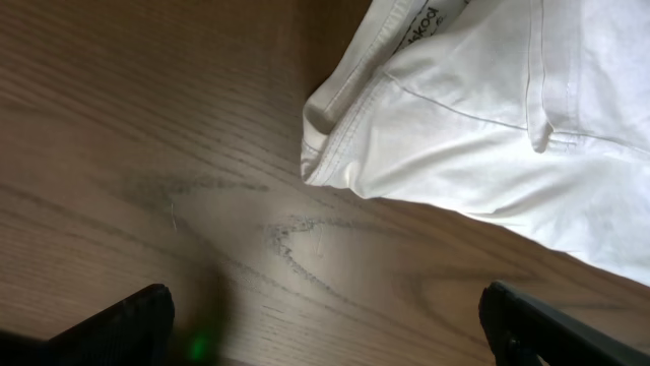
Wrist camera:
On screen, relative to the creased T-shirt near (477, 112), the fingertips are lower.
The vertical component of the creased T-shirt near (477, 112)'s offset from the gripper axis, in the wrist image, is 1 inch up.
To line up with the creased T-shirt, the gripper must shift right.
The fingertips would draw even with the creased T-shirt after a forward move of 5 inches.
